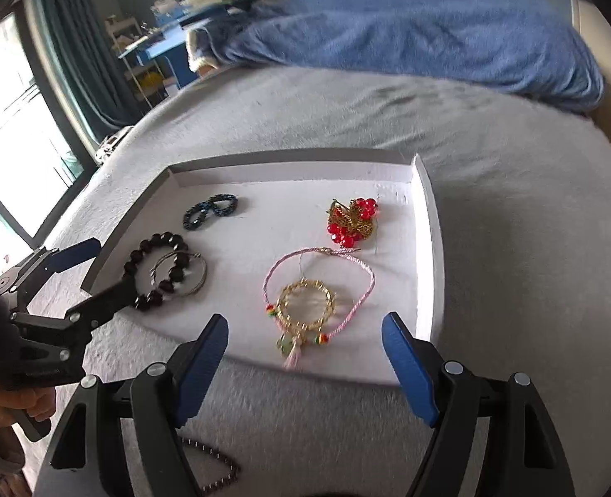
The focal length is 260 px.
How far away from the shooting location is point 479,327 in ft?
0.452

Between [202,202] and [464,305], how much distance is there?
0.870 feet

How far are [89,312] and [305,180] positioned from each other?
22.2 centimetres

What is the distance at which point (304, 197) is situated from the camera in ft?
0.791

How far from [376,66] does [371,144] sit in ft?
1.565

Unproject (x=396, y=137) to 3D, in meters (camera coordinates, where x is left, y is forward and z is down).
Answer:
(-0.116, 0.291, -0.141)

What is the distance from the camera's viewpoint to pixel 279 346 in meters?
0.156

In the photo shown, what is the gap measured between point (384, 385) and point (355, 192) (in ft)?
0.545

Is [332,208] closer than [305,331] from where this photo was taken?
No

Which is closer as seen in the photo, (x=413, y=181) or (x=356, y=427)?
(x=356, y=427)

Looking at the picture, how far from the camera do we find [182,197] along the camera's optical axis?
28.7cm

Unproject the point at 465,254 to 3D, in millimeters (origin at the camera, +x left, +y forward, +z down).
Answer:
(-127, 175, 4)

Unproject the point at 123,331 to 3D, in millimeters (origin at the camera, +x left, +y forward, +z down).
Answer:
(166, 182, 76)

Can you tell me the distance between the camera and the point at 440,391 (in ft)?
0.210

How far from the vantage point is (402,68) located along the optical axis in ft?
1.751

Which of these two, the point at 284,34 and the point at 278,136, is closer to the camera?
the point at 278,136

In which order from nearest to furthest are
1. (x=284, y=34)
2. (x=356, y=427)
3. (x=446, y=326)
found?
(x=356, y=427) < (x=446, y=326) < (x=284, y=34)

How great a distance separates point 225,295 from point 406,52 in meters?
0.725

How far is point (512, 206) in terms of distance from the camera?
0.639 ft

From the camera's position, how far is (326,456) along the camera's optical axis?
0.110 m

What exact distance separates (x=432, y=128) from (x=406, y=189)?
161 mm

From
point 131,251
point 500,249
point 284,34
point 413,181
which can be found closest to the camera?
point 500,249

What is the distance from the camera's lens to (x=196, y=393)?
0.235ft
